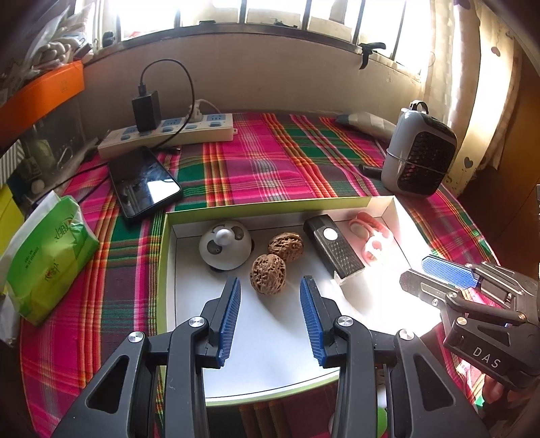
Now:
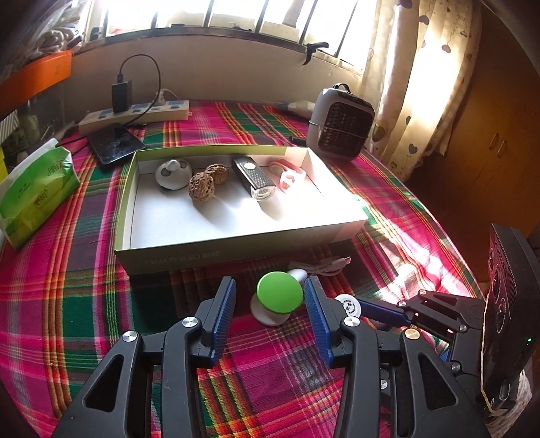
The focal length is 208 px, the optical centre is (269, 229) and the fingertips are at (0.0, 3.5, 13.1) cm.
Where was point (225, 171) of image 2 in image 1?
[299, 247]
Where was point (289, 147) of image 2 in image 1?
[370, 194]
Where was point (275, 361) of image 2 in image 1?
out of view
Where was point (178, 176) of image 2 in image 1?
[233, 252]
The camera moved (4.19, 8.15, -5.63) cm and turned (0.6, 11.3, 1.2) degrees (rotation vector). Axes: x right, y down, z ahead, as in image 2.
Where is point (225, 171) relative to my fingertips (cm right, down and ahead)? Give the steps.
Same point in image 1: (299, 247)
Lens distortion: small
Corrected for the turn = (299, 247) rotated by (-0.6, -11.3, -1.2) degrees = (258, 249)
Disparity in y = 249 - 171 = 78 px
Pixels from centre = 249 - 229 = 20 px
Depth = (focal length * move down - pixels from centre * move ahead) / disparity = (208 * 8.15 - 20 * (-5.63)) / 78 = (1695.2 - (-112.6)) / 78 = 1807.8 / 78 = 23.2 cm
Right of the camera: about -5.2 cm
Down from the camera: about -6.7 cm
From the fingertips = (right, down, depth) - fingertips = (-5.2, -6.7, 23.2) - (0.0, 3.5, 13.1) = (-5.2, -10.2, 10.1) cm
Between the fingers? no
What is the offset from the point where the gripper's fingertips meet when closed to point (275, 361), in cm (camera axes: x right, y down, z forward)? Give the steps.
Same point in image 1: out of view, so can't triangulate
Depth: about 13.1 cm
Right of the camera: about 0.5 cm
Down from the camera: about 9.7 cm
From the fingertips = (right, down, depth) - fingertips = (0.5, 9.7, 13.1) - (0.0, 3.5, 13.1) = (0.5, 6.2, 0.0) cm
Between the fingers? no
